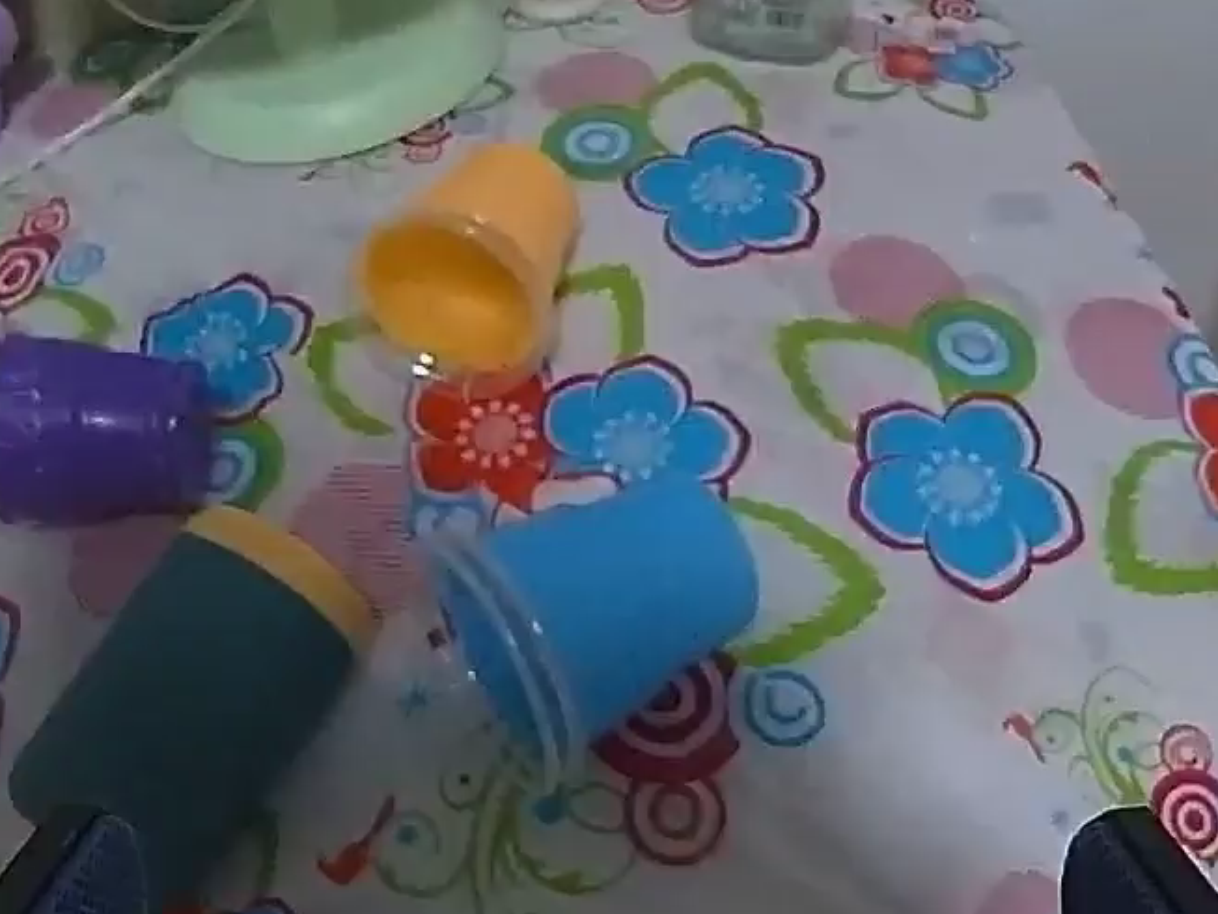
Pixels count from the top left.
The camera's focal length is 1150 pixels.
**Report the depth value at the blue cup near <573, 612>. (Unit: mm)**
290 millimetres

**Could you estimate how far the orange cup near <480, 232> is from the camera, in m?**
0.372 metres

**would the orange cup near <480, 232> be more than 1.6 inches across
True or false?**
true

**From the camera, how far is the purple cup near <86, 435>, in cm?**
35.8 centimetres

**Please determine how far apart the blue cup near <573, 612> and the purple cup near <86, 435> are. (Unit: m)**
0.185 metres

